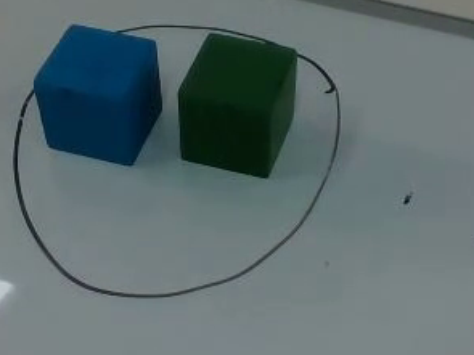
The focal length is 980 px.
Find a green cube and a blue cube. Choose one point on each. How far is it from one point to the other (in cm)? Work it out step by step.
Green cube: at (237, 95), depth ≈ 47.5 cm
Blue cube: at (97, 84), depth ≈ 48.7 cm
Gap across the image ≈ 6.9 cm
Depth gap = 48.7 − 47.5 = 1.2 cm
Distance = √(gap across the image² + depth gap²) = √(6.9² + 1.2²) = 7.0 cm
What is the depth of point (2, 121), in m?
0.550
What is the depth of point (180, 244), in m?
0.485
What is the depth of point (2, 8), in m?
0.619
